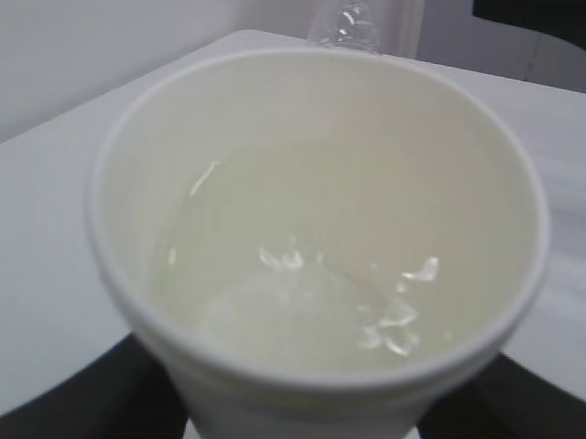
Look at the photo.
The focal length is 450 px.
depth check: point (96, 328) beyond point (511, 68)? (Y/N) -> N
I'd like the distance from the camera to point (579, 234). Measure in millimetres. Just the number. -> 346
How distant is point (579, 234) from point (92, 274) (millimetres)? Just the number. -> 356
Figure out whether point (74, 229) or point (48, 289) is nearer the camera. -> point (48, 289)
